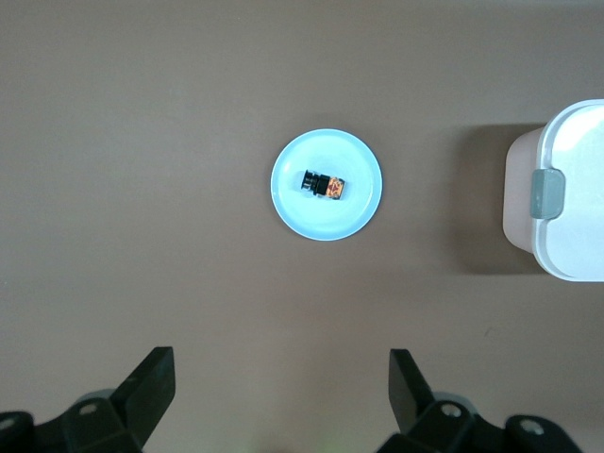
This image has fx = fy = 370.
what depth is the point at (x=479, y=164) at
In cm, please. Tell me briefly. 62.0 cm or so.
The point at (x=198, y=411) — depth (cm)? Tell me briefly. Its depth is about 68.8 cm.
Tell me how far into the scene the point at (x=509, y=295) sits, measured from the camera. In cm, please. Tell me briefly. 65.0 cm or so.
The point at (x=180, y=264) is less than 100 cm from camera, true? Yes
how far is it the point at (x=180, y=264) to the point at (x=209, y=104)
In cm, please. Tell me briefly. roughly 28.2 cm
